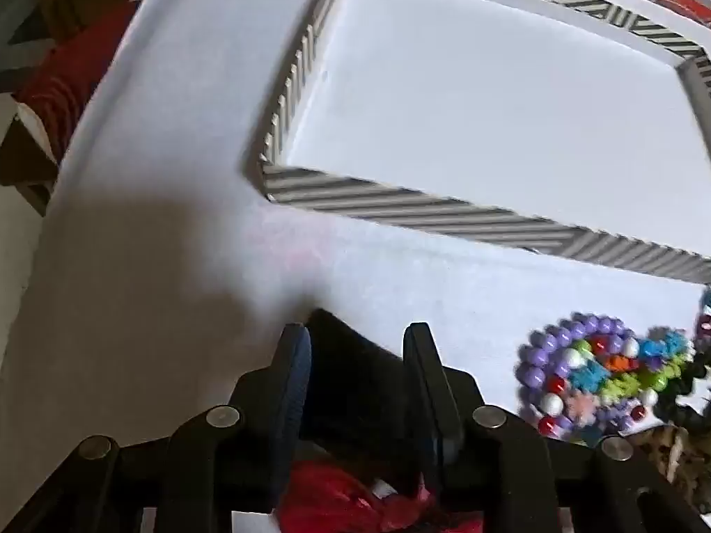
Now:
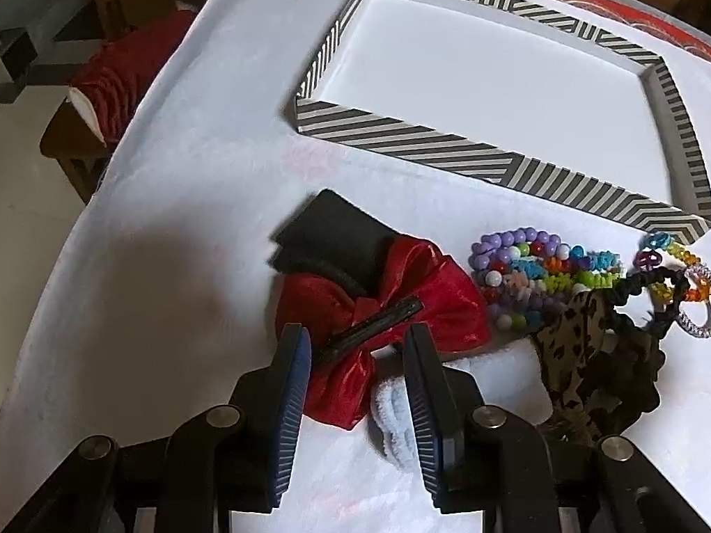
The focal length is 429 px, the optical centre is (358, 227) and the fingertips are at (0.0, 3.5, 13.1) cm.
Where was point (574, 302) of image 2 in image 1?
[644, 418]
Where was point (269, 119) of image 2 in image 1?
[229, 178]
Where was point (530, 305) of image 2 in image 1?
[593, 429]
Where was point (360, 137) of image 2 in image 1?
[359, 208]
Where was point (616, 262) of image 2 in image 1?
[683, 342]
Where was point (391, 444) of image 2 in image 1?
out of view
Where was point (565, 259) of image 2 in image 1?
[632, 357]
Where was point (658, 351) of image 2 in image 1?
out of view
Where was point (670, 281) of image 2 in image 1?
out of view
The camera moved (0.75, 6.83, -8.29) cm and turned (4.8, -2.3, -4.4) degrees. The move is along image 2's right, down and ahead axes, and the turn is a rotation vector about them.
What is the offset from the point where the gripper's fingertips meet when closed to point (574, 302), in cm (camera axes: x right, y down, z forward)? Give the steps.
Same point in image 1: (644, 418)
Lens distortion: too large to triangulate
Depth ≈ 20.5 cm
Right of the camera ≈ 11.5 cm
Down from the camera ≈ 4.0 cm
From the fingertips = (right, down, depth) - fingertips = (11.5, 4.0, 20.5) - (0.0, 3.5, 13.1) = (11.5, 0.5, 7.4) cm
Would closing now pinch that exact spot? no
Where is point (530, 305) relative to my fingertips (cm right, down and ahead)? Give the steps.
Same point in image 1: (593, 429)
Lens distortion: too large to triangulate
Depth ≈ 23.3 cm
Right of the camera ≈ 10.0 cm
Down from the camera ≈ 4.6 cm
From the fingertips = (right, down, depth) - fingertips = (10.0, 4.6, 23.3) - (0.0, 3.5, 13.1) = (10.0, 1.1, 10.2) cm
Would closing now pinch that exact spot? no
